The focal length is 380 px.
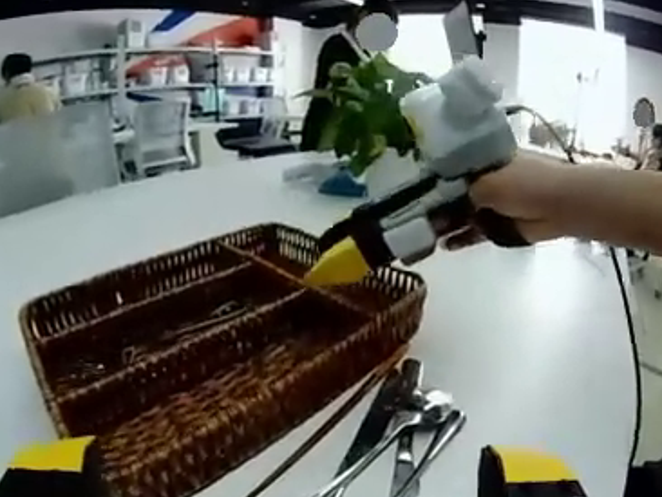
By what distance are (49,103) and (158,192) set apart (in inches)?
58.24

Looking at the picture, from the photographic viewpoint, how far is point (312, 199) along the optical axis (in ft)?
2.716

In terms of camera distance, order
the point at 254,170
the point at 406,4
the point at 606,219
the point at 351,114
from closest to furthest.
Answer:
1. the point at 606,219
2. the point at 351,114
3. the point at 254,170
4. the point at 406,4

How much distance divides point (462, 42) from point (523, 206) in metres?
1.999

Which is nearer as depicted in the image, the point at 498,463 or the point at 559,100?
the point at 498,463

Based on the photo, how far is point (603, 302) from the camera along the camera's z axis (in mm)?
452

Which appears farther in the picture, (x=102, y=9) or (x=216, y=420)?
(x=102, y=9)

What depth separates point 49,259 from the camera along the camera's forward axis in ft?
1.636

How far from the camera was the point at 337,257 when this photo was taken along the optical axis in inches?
11.01

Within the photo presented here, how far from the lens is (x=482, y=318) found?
411 mm

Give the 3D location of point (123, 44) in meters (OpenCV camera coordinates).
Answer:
(-2.337, -2.422, 3.495)

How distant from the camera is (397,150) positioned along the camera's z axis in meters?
0.751

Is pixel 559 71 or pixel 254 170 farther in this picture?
pixel 559 71

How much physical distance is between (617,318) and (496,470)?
0.481 meters

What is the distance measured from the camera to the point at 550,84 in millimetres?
3733

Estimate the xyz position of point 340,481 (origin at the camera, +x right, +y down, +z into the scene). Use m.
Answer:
(0.009, 0.152, 0.216)

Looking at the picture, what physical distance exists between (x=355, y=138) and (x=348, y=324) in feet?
1.622

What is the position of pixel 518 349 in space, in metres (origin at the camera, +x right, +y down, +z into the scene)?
(0.198, 0.103, 0.357)

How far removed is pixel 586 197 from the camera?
0.222m

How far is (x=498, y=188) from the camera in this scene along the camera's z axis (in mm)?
239

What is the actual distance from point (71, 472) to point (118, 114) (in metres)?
4.688

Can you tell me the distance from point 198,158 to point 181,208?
7.073 feet

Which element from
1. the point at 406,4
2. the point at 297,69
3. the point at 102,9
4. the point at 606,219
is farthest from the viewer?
the point at 297,69
